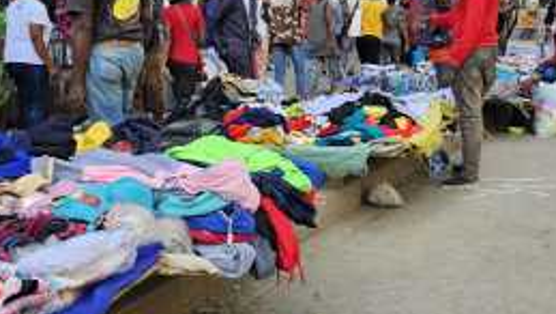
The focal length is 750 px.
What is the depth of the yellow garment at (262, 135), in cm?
491.0
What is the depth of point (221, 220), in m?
3.22
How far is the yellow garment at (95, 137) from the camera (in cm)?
432.0
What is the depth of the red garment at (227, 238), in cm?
316.8
